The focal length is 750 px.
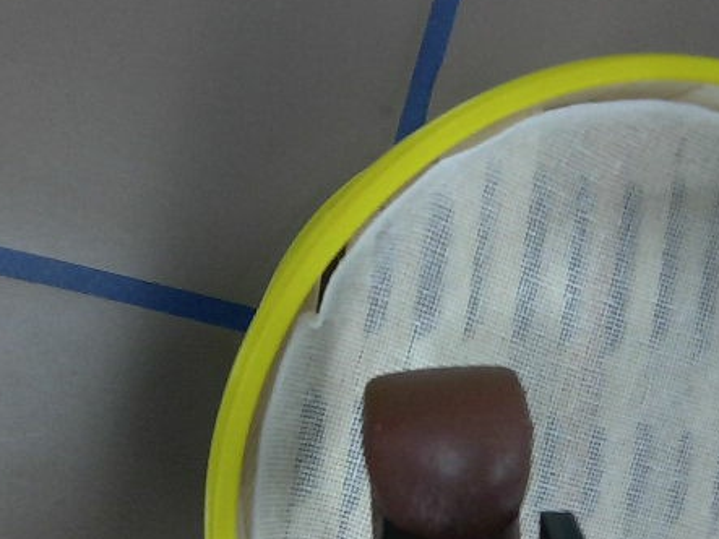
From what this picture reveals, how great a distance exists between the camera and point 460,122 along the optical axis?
0.569 ft

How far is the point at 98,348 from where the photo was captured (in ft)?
0.952

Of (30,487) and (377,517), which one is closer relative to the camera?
(377,517)

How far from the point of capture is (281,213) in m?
0.292

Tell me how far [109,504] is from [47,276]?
3.51 inches

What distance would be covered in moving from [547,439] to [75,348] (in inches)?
7.01

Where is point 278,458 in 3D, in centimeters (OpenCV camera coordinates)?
(-2.1, 4.8, 19.3)

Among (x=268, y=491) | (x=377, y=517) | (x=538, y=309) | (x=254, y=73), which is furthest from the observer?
(x=254, y=73)

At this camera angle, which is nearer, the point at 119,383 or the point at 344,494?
the point at 344,494

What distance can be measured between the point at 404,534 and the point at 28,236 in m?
0.203

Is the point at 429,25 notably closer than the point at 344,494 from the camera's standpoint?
No

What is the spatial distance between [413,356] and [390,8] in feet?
0.492

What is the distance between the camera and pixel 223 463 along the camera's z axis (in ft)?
0.573

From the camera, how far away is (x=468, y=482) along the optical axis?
0.143 meters

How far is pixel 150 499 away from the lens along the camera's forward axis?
29.4 cm

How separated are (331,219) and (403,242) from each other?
0.029 metres

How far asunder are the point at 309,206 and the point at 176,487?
0.393ft

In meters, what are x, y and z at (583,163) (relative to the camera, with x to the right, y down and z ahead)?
(0.061, -0.029, 0.200)

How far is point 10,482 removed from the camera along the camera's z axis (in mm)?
290

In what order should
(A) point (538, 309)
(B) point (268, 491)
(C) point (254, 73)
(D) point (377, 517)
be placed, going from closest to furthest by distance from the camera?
1. (D) point (377, 517)
2. (B) point (268, 491)
3. (A) point (538, 309)
4. (C) point (254, 73)

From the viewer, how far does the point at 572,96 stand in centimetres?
18.0

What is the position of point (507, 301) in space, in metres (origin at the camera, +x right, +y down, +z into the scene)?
(0.042, 0.009, 0.211)

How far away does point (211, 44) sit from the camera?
28.8 cm
